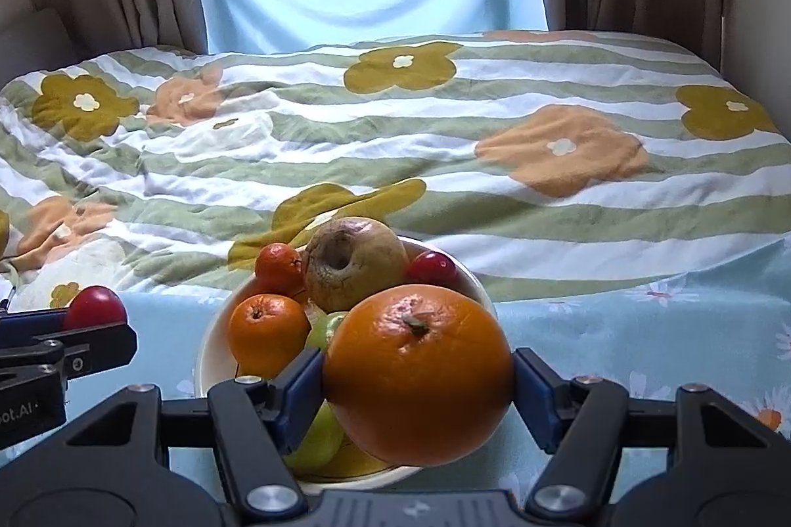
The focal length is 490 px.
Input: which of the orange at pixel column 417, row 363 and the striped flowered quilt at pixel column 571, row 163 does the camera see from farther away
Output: The striped flowered quilt is farther.
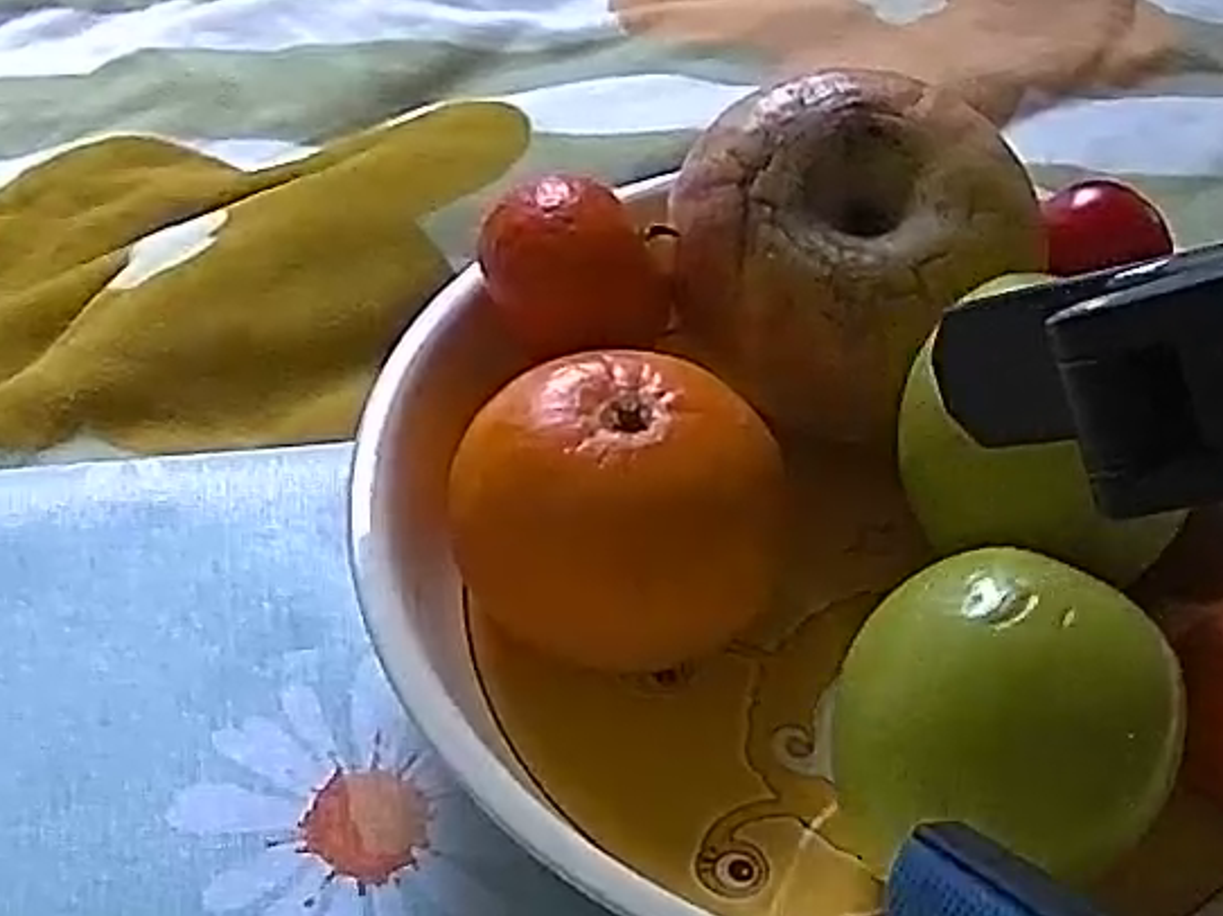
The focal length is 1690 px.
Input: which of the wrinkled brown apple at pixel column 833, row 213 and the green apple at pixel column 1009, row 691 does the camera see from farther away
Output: The wrinkled brown apple is farther.
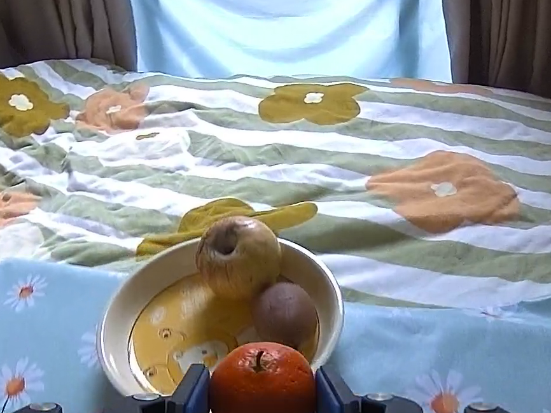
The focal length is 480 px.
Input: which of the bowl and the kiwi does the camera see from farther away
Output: The bowl is farther.
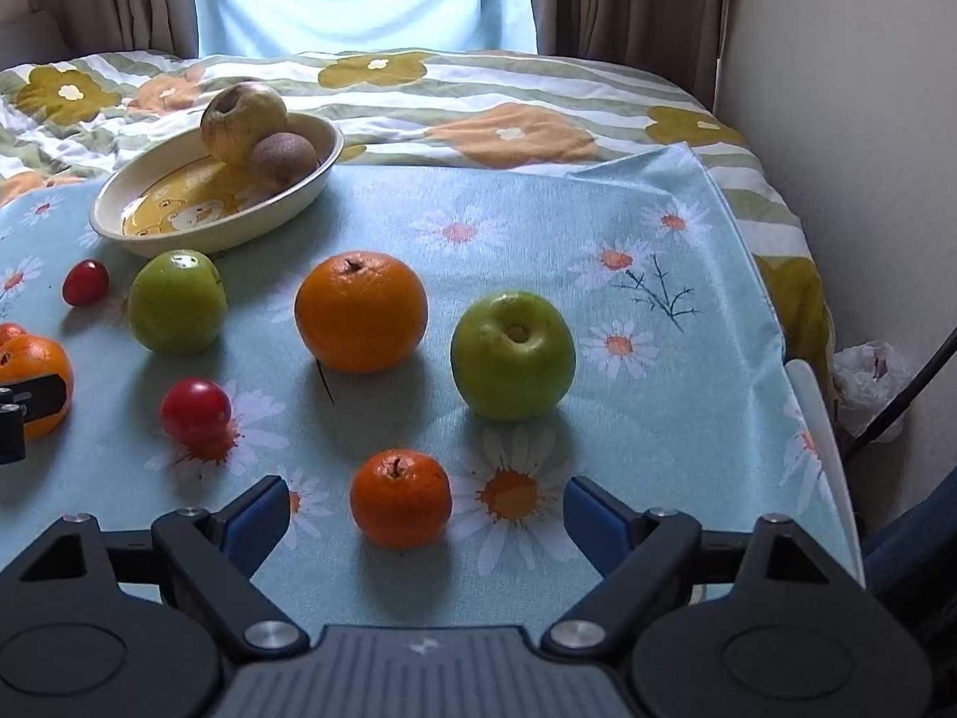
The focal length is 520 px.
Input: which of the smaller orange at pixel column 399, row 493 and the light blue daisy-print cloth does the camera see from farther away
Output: The light blue daisy-print cloth is farther.
